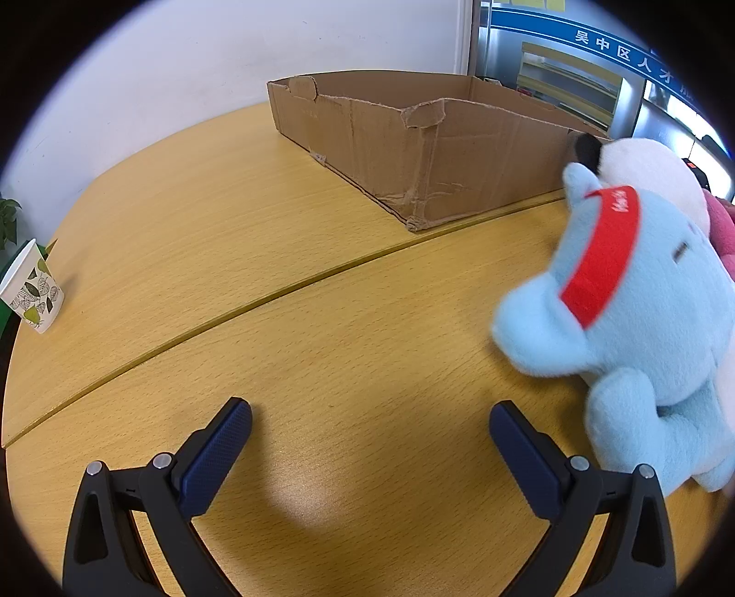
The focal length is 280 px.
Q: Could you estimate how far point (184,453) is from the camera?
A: Approximately 6.7cm.
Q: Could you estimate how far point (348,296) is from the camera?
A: Approximately 16.7cm.
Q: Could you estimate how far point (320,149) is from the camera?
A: Approximately 26.2cm.
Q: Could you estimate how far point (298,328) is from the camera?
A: Approximately 15.3cm.
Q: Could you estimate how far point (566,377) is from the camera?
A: Approximately 13.1cm.
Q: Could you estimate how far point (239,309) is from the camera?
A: Approximately 16.1cm.
